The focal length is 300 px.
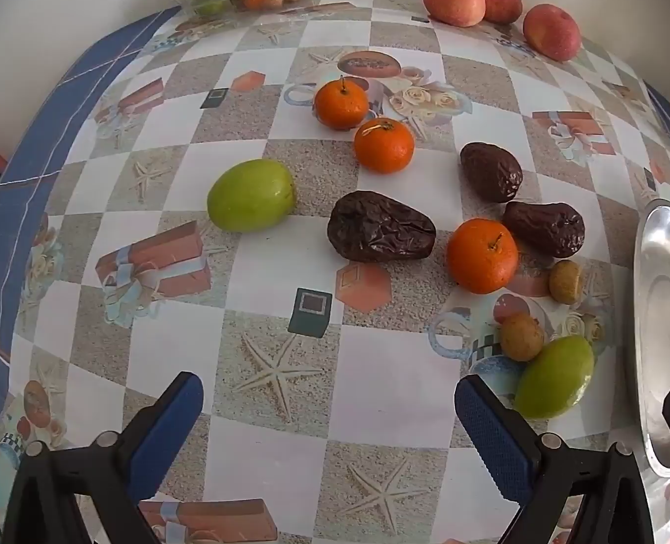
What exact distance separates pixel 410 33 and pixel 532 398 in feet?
1.064

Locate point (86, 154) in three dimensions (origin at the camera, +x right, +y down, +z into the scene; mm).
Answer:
(-254, -126, 217)

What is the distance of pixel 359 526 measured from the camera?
0.123 m

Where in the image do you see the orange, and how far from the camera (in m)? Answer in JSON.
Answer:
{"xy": [482, 255], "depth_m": 0.135}

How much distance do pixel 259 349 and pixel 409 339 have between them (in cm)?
8.0

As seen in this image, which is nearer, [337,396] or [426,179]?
[337,396]

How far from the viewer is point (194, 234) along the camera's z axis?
0.180 m

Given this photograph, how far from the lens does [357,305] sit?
0.160 m

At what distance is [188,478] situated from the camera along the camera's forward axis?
134 millimetres

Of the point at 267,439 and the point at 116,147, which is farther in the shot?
the point at 116,147

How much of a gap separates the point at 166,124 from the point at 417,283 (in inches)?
9.47

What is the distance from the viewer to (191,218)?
18.4cm

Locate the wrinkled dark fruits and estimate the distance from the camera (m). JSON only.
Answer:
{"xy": [381, 227], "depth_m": 0.144}

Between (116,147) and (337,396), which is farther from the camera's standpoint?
(116,147)

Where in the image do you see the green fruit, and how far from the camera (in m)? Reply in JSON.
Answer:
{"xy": [555, 377], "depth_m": 0.116}

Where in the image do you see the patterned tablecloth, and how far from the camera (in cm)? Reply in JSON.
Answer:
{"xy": [267, 437], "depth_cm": 14.2}

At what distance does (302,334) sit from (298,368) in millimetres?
18

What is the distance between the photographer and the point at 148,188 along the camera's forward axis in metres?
0.195

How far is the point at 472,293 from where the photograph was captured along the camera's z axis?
0.523 feet

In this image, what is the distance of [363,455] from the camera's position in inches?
5.40

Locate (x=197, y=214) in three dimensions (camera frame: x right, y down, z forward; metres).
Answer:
(-0.091, -0.039, 0.184)
